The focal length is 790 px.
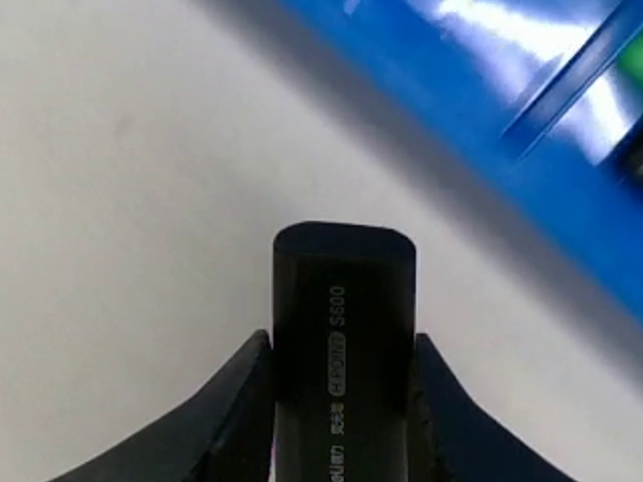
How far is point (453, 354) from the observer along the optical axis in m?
0.294

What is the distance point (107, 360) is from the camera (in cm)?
30.8

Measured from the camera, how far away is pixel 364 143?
0.286m

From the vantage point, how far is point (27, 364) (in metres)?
0.311

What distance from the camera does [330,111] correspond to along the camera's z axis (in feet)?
0.938

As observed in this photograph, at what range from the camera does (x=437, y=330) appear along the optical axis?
0.963ft

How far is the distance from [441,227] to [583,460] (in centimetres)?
10.7

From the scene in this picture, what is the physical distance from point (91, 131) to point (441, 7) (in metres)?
0.134

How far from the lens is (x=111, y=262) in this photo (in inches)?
11.89

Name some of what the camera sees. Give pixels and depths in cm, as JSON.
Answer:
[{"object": "black orange-tipped highlighter", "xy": [338, 414], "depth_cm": 13.7}]

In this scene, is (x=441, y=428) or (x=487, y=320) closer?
(x=441, y=428)

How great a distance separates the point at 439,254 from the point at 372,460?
158 mm

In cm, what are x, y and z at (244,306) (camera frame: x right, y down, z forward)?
(-2.9, 2.5, 29.9)

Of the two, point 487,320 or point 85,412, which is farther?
point 85,412

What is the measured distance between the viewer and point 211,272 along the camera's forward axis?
11.76 inches

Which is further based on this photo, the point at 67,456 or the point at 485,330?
the point at 67,456

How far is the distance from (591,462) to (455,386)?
0.210m

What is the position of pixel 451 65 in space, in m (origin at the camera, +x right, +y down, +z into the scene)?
(0.046, -0.061, 0.275)
